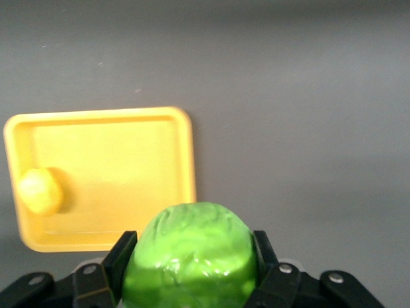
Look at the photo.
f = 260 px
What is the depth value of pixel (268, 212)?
Its depth is about 50.2 centimeters.

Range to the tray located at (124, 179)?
About 49.6 centimeters.

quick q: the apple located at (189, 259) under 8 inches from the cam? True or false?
True.

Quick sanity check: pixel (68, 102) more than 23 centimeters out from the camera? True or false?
True.

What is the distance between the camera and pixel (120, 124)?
Maybe 48.0 centimeters.

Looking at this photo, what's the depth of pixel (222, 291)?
It's 11.9 centimeters away.

